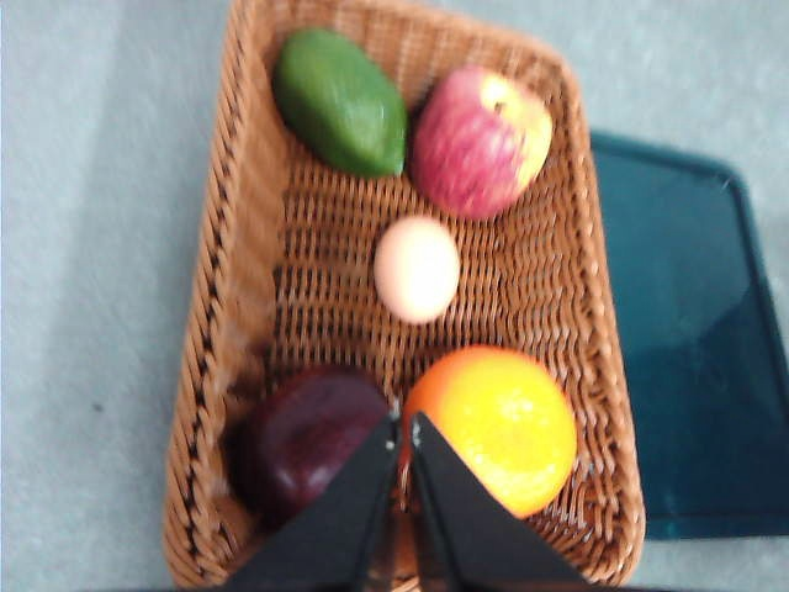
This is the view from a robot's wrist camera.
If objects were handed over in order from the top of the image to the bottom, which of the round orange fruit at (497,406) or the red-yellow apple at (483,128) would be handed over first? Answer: the red-yellow apple
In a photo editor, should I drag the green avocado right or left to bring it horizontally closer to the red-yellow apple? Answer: right
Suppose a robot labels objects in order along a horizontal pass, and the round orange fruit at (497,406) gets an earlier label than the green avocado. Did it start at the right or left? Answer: right
